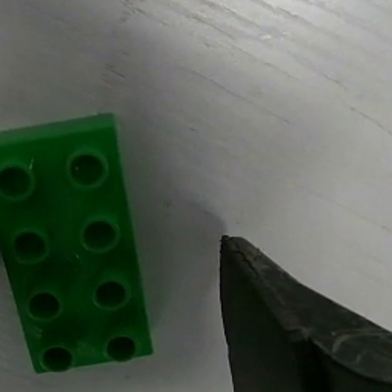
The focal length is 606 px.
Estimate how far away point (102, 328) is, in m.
0.152
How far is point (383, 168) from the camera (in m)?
0.151
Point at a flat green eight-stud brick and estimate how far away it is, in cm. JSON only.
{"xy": [67, 241], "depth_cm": 14.1}
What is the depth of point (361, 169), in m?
0.151
